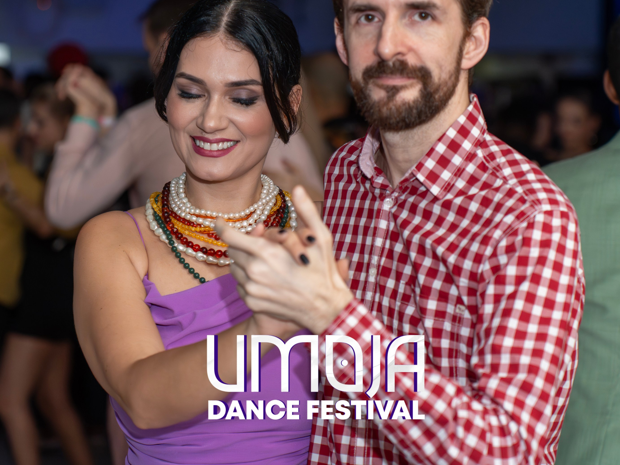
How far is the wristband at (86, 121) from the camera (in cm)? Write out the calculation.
Edge pixels: (71, 117), (99, 125)
Physical size ≈ 7.0 cm
Size in pixels = sqrt((99 - 71)^2 + (125 - 117)^2) = 29 px
Focal length ≈ 1910 px
Depth = focal length * physical size / size in pixels = 1910 * 7.0 / 29 = 461.0 cm
